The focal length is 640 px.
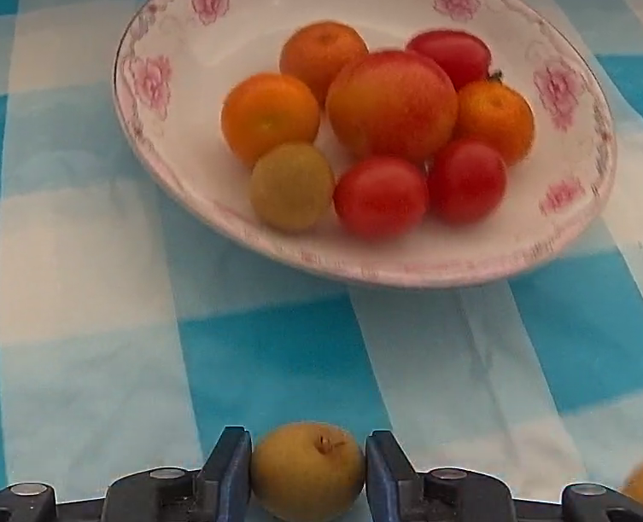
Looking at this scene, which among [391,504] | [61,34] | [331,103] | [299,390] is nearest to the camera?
[391,504]

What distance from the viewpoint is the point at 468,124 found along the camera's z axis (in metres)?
0.217

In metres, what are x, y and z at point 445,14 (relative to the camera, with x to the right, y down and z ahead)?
(0.057, -0.114, 0.274)

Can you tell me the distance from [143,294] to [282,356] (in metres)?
0.048

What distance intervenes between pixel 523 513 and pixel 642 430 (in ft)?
0.397

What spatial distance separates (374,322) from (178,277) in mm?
64

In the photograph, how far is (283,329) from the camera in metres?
0.196

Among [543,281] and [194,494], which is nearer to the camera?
[194,494]

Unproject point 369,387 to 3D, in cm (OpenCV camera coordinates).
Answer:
(1.4, 3.8, 19.0)

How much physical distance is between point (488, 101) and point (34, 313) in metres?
0.168

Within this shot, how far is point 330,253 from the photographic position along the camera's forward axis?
0.196 m

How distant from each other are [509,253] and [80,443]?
0.455 ft

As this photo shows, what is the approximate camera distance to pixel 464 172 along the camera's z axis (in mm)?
202

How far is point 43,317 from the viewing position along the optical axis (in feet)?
0.602

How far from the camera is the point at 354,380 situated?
19.0 centimetres

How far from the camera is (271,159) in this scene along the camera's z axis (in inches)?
7.46

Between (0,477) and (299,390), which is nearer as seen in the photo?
(0,477)

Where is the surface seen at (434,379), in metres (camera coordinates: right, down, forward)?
(0.035, 0.037, 0.194)

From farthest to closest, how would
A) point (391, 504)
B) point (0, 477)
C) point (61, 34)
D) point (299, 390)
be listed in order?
point (61, 34) → point (299, 390) → point (0, 477) → point (391, 504)

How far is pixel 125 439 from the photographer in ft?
0.551

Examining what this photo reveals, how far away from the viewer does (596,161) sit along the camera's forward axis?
21.3 cm

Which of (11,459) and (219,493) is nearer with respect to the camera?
(219,493)

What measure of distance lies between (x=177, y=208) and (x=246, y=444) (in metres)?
0.102
